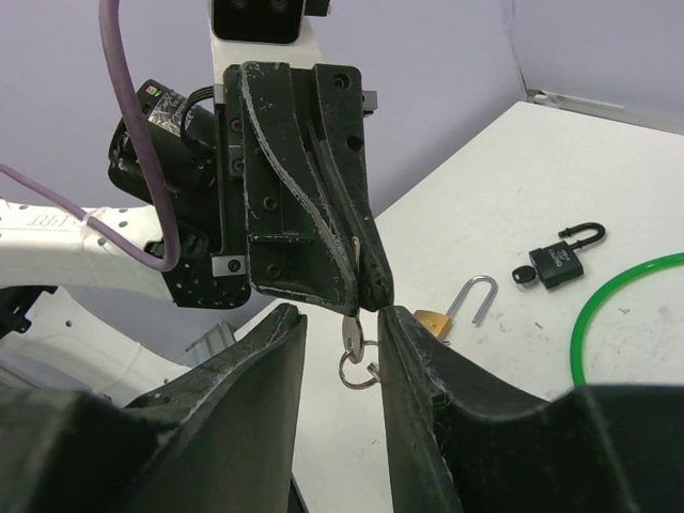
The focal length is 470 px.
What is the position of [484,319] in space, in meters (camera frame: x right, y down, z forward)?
(0.184, 0.080, 0.593)

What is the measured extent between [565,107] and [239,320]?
2.345ft

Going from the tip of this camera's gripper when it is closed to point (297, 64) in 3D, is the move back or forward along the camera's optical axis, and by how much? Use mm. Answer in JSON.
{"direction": "forward", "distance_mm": 74}

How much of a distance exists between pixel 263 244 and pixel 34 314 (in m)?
0.352

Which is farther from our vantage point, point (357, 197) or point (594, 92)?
point (594, 92)

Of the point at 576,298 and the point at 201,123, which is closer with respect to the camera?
the point at 201,123

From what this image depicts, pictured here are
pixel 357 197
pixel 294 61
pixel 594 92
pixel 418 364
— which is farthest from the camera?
pixel 594 92

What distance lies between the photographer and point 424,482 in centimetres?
7.6

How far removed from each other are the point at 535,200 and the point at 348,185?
1.938 ft

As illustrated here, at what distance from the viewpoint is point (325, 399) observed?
0.635m

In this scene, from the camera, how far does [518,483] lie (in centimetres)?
4.4

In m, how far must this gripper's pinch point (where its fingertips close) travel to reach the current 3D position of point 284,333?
0.036

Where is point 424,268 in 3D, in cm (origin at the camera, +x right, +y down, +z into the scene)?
(12.8, 1.9, 71.2)

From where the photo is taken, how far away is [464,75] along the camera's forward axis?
0.859 m

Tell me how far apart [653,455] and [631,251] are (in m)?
0.616

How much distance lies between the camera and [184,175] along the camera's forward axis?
275 millimetres

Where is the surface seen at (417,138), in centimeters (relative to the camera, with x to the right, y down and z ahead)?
(14.3, -22.3, 87.6)

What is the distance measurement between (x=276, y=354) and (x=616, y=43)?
0.791 meters

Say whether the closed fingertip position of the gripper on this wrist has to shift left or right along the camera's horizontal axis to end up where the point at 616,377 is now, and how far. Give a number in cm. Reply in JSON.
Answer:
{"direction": "right", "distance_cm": 28.0}

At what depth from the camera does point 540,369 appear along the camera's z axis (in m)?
0.510

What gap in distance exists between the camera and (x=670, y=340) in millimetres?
462

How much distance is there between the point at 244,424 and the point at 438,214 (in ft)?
2.421

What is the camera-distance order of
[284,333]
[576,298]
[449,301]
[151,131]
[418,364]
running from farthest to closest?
[449,301] → [576,298] → [151,131] → [284,333] → [418,364]

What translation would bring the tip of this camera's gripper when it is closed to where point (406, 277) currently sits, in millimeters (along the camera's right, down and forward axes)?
(101, 14, 568)

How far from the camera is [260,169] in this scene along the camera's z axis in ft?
0.642

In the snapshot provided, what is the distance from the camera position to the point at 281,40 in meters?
0.224

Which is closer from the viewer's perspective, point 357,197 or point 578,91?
point 357,197
